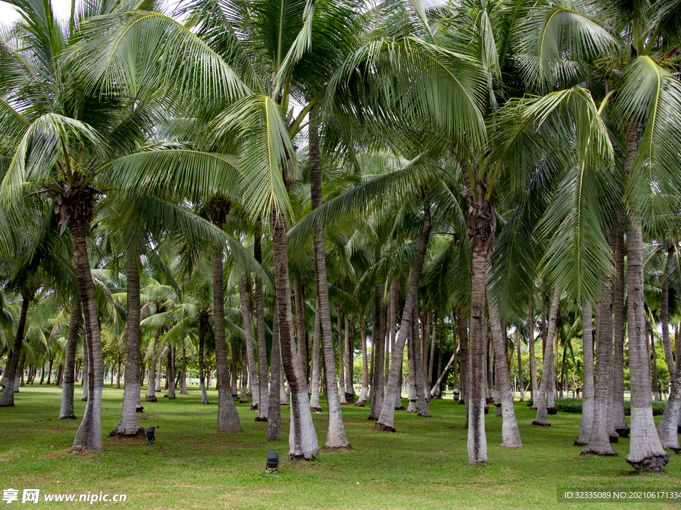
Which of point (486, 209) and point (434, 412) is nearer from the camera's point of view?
point (486, 209)

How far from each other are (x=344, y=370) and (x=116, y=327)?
12.9 m

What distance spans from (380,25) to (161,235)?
726 cm

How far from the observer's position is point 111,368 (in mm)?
56225

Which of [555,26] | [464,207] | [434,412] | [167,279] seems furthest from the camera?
[434,412]

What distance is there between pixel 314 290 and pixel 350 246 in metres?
5.09

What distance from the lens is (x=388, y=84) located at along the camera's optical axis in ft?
27.8

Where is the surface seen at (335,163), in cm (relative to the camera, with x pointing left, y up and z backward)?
(14, 248, -1431)

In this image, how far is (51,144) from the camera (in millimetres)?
8905

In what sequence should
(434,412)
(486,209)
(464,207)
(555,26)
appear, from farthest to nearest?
(434,412), (464,207), (486,209), (555,26)

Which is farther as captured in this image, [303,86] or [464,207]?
[464,207]

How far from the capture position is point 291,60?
29.9ft

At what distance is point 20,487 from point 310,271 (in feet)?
43.0

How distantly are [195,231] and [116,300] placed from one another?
853 inches

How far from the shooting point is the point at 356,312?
28.2 metres

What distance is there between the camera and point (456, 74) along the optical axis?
8137 mm

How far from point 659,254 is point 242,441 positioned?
20610mm

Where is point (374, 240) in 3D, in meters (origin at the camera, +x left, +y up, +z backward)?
(-1.24, 0.54, -19.07)

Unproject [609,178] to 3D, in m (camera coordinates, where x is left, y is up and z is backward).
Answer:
(-4.95, 1.42, -9.67)

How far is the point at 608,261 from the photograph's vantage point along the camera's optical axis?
316 inches

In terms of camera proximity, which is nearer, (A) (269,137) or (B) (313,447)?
(A) (269,137)

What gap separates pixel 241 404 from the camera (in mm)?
29337

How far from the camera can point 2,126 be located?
10.1 metres
